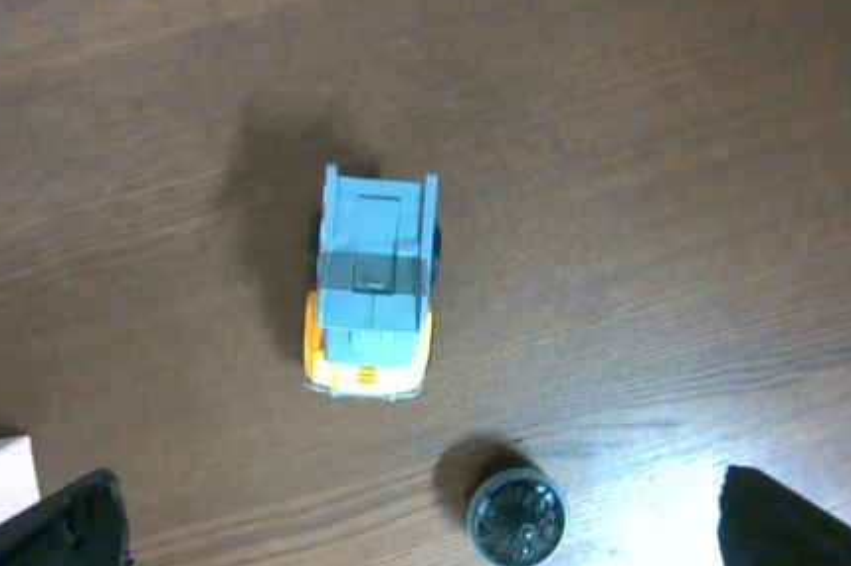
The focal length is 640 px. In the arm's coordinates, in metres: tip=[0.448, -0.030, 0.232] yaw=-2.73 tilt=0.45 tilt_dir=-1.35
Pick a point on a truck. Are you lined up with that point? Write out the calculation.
Truck: at (375, 283)
Spot straight below the gripper: (367, 360)
Offset right in the picture ≈ 0.002 m
Offset up in the picture ≈ 0.032 m
Picture right, in the arm's axes = (cos(yaw), sin(yaw)) = (cos(-2.73), sin(-2.73)) = (-0.916, -0.400)
Picture up, in the arm's axes = (-sin(yaw), cos(yaw)) = (0.400, -0.916)
Move = offset right × picture right + offset up × picture up = 0.002 × (-0.916, -0.400) + 0.032 × (0.400, -0.916) = (0.011, -0.030) m
Target = tip + move = (0.448, -0.030) + (0.011, -0.030) = (0.459, -0.060) m
Length of the move = √(0.011² + (-0.030)²) = 0.032 m
Lined up (within 0.02 m)? 0.032 ≥ 0.02, so no
